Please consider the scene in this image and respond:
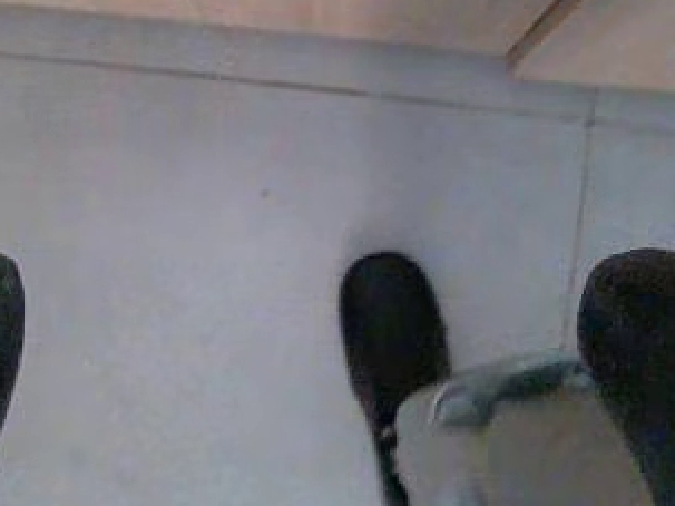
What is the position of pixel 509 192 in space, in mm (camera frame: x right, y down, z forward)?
(120, -43, 659)

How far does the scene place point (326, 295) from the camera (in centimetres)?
66.1

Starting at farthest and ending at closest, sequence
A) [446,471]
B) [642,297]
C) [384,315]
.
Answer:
[384,315], [446,471], [642,297]

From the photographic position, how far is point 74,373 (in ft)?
2.173

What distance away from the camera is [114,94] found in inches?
25.64

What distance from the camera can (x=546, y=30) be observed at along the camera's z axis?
51.3 centimetres

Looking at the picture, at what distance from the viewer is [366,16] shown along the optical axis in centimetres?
55.8

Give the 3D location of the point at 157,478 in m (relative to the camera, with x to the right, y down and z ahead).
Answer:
(-0.134, 0.167, 0.666)

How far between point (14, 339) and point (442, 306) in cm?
57.8

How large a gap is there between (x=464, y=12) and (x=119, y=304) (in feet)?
1.059

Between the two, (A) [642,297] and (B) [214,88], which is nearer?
(A) [642,297]

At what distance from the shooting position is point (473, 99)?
655 mm

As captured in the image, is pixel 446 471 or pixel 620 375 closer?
pixel 620 375

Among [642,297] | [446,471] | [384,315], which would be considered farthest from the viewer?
[384,315]

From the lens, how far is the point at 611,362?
101 mm

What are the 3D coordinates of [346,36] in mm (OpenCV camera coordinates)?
(5, -145, 610)

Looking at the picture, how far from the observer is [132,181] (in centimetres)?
65.5

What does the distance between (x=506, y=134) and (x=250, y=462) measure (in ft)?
0.983

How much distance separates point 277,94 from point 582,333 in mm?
563

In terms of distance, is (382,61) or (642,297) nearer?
(642,297)

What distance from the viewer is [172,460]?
0.665 meters

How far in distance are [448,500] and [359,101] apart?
36.6cm

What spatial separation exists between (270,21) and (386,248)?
0.600 feet
